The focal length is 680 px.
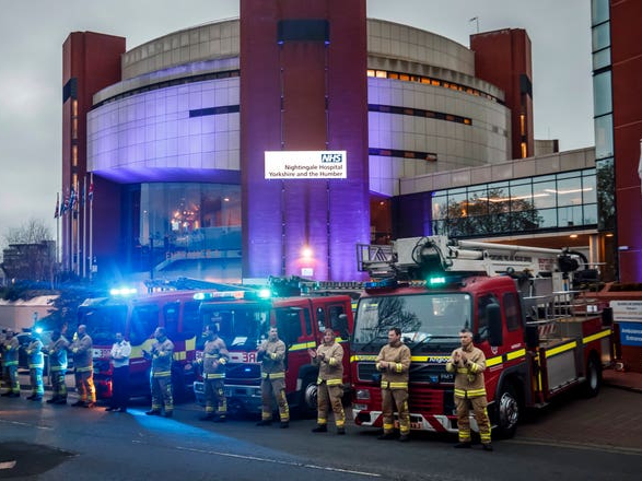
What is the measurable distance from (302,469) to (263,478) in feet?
2.08

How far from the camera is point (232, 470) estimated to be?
889 cm

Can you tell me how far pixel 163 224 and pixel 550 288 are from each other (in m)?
46.7

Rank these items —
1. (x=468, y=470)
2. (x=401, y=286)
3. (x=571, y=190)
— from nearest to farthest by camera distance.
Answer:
(x=468, y=470) → (x=401, y=286) → (x=571, y=190)

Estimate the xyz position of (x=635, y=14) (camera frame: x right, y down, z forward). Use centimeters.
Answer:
(1286, -922, 2769)

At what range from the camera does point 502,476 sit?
8277mm

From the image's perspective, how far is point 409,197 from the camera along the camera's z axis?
47466mm

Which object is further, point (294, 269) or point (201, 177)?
point (201, 177)

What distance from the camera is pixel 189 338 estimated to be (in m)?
16.4

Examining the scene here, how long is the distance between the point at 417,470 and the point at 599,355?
7.83m

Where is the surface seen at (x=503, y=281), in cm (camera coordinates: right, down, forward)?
(302, 68, 1123)

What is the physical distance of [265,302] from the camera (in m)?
13.5

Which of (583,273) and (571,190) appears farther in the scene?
(571,190)

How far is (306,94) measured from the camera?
4041cm

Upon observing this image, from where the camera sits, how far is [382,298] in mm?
11151

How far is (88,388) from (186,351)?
2503 millimetres

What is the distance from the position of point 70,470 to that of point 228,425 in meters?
4.27

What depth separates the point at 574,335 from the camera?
13.5 m

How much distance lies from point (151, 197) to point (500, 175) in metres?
30.5

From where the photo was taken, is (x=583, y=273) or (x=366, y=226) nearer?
(x=583, y=273)

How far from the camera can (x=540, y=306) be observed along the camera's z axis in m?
13.1

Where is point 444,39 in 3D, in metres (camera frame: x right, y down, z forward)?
(10.36, -16.82, 56.94)

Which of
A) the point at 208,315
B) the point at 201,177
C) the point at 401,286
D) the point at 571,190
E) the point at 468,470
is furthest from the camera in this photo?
the point at 201,177
